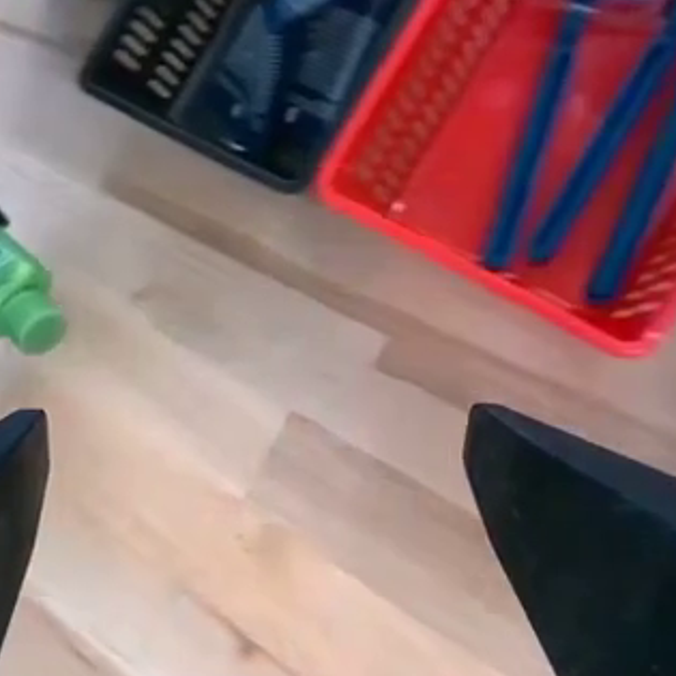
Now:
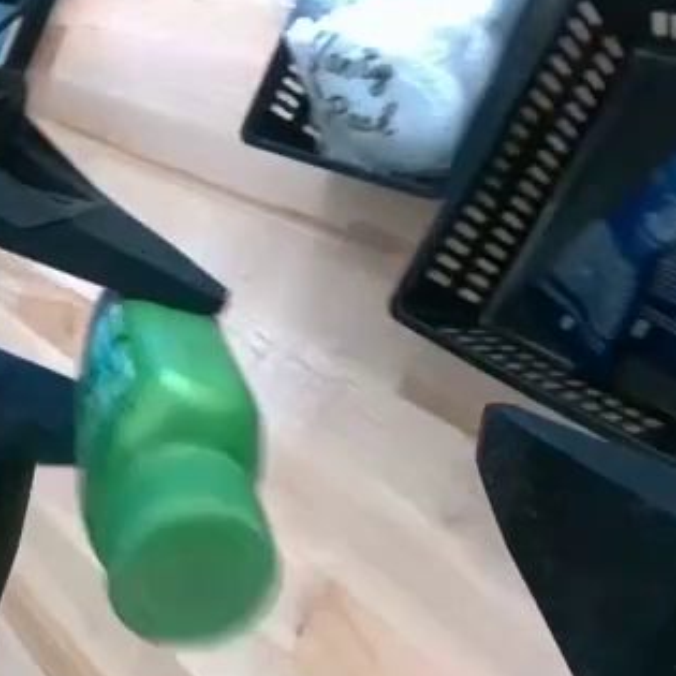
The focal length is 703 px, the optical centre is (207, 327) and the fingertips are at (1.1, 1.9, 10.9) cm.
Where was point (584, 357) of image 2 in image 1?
[249, 139]
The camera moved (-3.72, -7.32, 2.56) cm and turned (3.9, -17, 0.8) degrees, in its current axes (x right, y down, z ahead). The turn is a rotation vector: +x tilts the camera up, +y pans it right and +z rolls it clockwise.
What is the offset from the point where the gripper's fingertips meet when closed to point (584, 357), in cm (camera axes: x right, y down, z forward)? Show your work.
Same point in image 1: (249, 139)
Lens distortion: small
Without the rotation = (249, 139) rotated by (-3.9, 17, -0.8) degrees = (464, 177)
Disparity in y = 177 − 357 = -180 px
Pixels from centre = 177 − 327 = -150 px
Depth = (focal length × move down − pixels from centre × move ahead) ÷ disparity = (703 × (-7.32) − (-150) × 2.56) ÷ (-180) = (-5145.96 − (-384)) ÷ (-180) = -4761.96 ÷ (-180) = 26.5 cm
Right of the camera ≈ 14.4 cm
Down from the camera ≈ 1.1 cm
From the fingertips = (right, down, depth) − fingertips = (14.4, 1.1, 26.5) − (1.1, 1.9, 10.9) = (13.3, -0.8, 15.6) cm
Between the fingers? no
